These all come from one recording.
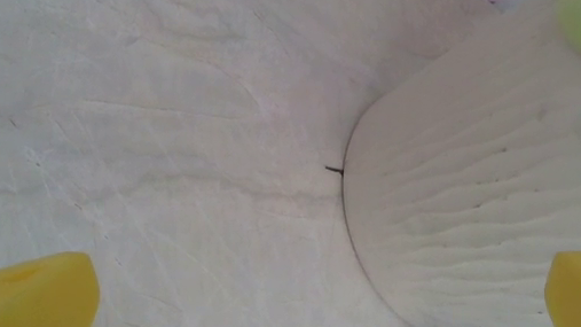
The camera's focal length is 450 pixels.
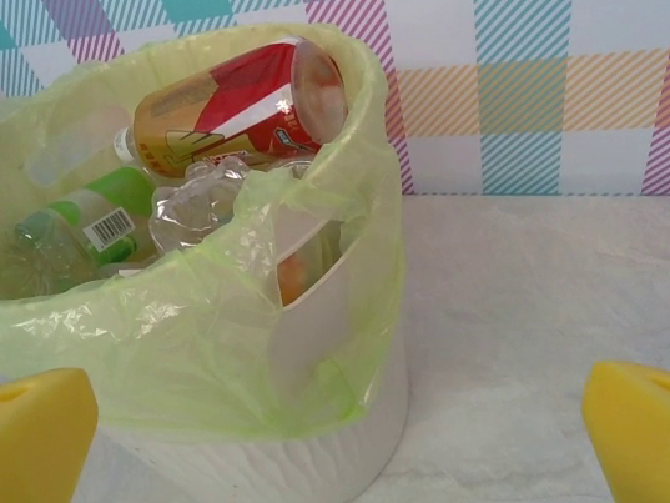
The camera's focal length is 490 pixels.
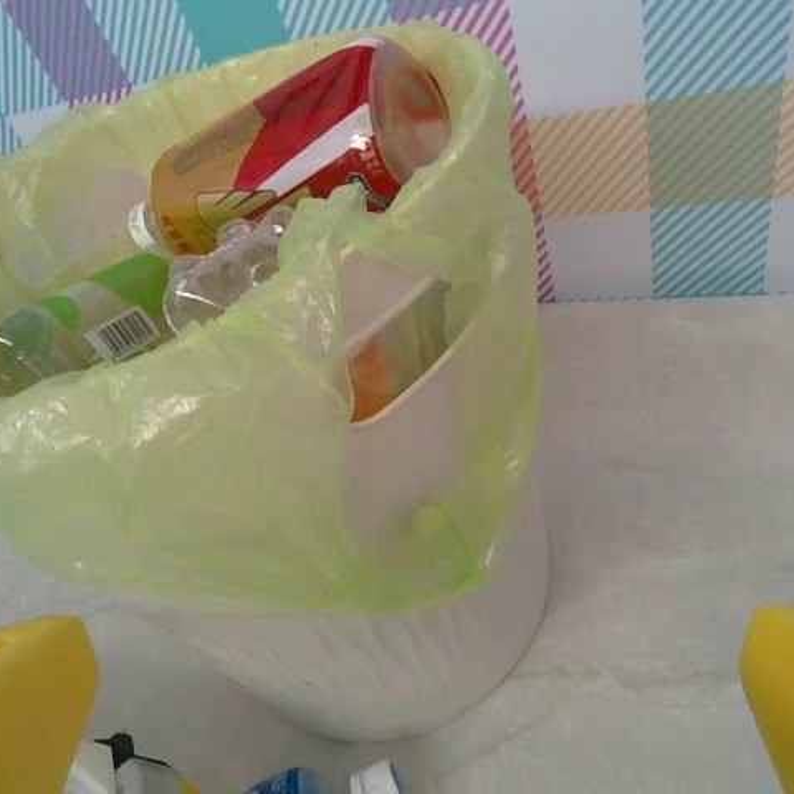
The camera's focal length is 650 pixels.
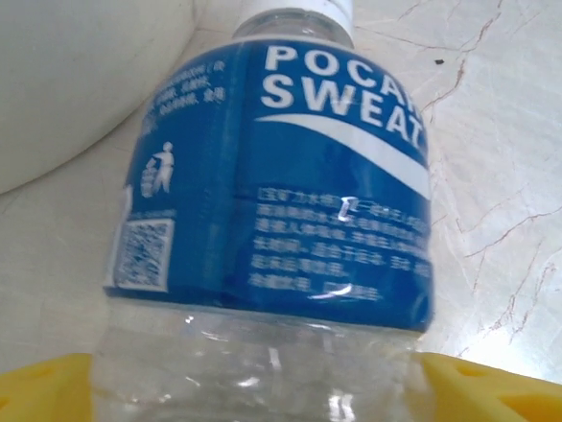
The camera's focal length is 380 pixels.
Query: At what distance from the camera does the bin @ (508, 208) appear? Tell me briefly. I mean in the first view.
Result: Close to 0.221 m.
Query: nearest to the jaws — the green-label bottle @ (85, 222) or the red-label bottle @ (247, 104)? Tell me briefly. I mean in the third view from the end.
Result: Pretty sure it's the red-label bottle.
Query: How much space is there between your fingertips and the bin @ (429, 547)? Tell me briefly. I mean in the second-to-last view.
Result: Around 0.141 m, I'd say.
